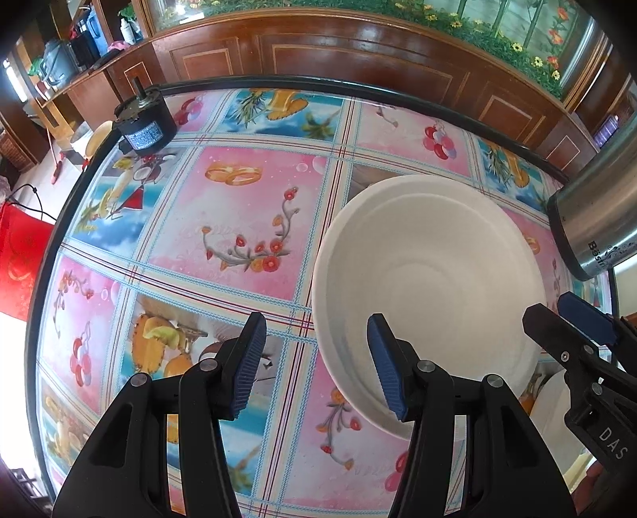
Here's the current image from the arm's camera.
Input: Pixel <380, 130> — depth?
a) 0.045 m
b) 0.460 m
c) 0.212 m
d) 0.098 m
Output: c
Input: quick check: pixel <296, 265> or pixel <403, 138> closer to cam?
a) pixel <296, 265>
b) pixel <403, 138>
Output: a
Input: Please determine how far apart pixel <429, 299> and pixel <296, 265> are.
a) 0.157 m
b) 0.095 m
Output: b
